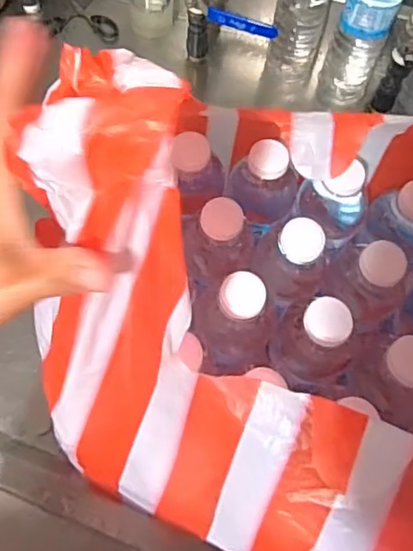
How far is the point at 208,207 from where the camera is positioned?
427mm

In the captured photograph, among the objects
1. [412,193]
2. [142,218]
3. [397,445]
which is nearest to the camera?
[142,218]

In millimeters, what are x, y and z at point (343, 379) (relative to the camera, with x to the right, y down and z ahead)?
(102, 72, 457)

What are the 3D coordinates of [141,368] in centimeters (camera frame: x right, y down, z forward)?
(-3.2, 4.3, 29.9)

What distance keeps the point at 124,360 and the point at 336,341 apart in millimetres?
158

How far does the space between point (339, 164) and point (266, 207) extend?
105 millimetres

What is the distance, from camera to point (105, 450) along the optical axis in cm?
35.6

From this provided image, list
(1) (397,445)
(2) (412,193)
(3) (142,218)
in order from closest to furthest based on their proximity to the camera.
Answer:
1. (3) (142,218)
2. (1) (397,445)
3. (2) (412,193)

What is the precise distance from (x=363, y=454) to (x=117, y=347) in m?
0.14

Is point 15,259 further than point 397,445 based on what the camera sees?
No

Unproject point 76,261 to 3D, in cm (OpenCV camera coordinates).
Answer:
(-5.3, -0.7, 23.9)

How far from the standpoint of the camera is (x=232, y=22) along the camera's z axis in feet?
1.97

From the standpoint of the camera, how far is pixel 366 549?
32.6cm

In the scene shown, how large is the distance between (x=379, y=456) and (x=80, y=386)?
157 mm

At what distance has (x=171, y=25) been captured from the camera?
73.9cm

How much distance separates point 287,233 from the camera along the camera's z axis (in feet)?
1.39

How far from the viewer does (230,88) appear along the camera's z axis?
777 mm

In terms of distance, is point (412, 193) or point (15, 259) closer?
point (15, 259)

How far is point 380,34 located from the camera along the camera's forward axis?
2.015 ft

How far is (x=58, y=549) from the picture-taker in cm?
155.6

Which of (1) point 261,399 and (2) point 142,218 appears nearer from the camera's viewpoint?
(2) point 142,218

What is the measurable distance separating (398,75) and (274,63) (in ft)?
0.53

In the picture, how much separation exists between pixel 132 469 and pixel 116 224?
168mm
